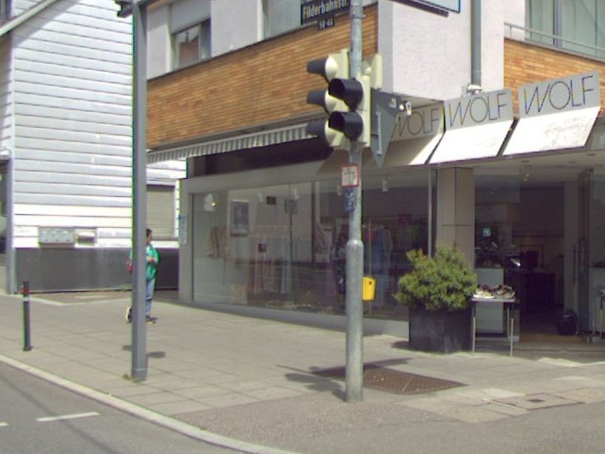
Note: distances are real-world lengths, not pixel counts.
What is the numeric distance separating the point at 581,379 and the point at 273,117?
21.6 ft

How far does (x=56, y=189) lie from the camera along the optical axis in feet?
69.4

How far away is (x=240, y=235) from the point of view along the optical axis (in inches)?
723

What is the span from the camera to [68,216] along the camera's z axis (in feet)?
69.9

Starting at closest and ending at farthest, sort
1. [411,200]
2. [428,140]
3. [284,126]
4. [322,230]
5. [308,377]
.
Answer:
[308,377] → [428,140] → [284,126] → [322,230] → [411,200]

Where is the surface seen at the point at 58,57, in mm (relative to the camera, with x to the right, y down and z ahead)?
(-5822, -3912, 21234)

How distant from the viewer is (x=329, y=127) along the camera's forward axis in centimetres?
784

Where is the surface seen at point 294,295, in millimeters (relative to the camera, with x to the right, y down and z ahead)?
(-141, 1368, 17720)

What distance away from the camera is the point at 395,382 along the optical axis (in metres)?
8.75

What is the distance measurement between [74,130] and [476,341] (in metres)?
13.2

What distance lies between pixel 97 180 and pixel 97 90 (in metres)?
2.16

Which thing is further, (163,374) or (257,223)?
(257,223)

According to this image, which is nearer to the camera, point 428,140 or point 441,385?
point 441,385

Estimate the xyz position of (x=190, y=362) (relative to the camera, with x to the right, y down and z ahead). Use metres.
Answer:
(-1.30, 1.54, 10.13)

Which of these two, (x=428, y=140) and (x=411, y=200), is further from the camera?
(x=411, y=200)

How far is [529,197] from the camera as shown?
2115 cm

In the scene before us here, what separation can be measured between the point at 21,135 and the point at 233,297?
702cm

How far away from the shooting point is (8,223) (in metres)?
20.7

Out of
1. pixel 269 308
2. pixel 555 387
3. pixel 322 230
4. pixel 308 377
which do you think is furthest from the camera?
pixel 322 230

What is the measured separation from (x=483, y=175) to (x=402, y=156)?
2395 mm

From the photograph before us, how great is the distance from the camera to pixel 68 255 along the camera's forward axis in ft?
69.7

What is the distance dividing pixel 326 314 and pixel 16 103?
10666mm

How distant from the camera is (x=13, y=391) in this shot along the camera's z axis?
28.1ft
